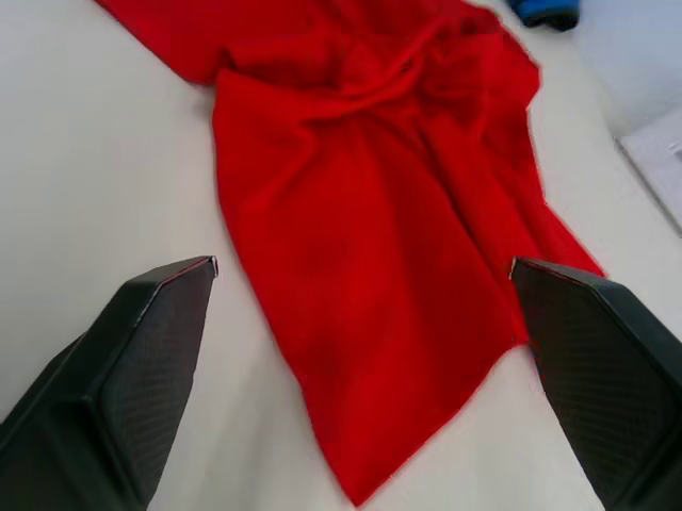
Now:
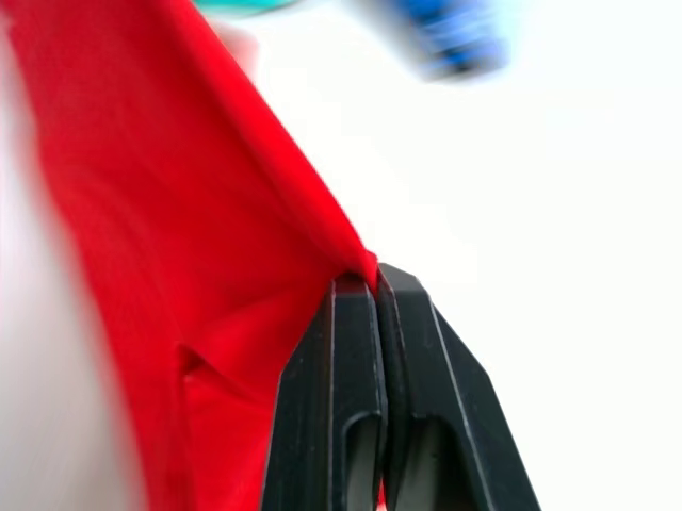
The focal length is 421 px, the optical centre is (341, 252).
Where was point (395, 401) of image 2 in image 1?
on the gripper
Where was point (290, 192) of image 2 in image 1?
moved
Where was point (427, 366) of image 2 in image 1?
on the gripper
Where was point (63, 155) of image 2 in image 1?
out of view
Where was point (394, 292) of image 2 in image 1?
on the gripper
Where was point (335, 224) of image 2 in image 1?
moved
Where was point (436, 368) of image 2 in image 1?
on the gripper
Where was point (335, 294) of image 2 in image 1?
on the gripper
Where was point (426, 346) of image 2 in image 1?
on the gripper
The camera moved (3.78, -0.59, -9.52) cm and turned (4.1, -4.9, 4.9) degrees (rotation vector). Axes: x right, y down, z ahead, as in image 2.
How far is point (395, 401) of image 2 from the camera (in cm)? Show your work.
Same point in image 1: it moves with the camera, so can't triangulate
Depth ≈ 5.9 cm
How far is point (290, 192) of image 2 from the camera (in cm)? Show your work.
Same point in image 1: it moved, so can't triangulate
Depth ≈ 8.7 cm
